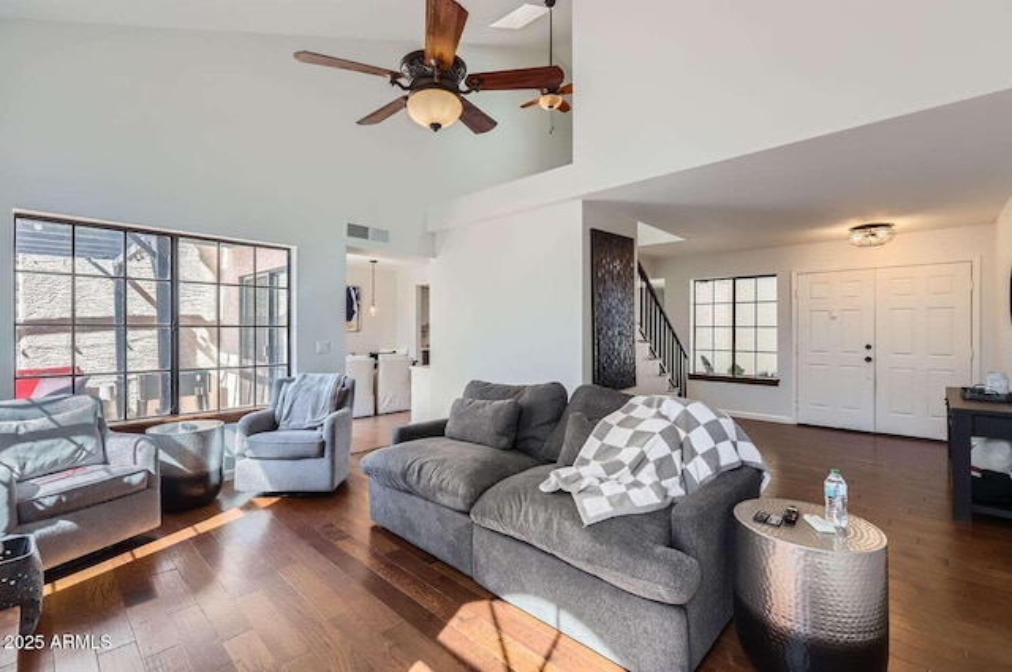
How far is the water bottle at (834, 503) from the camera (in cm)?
182.8
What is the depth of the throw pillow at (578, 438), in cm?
271.9
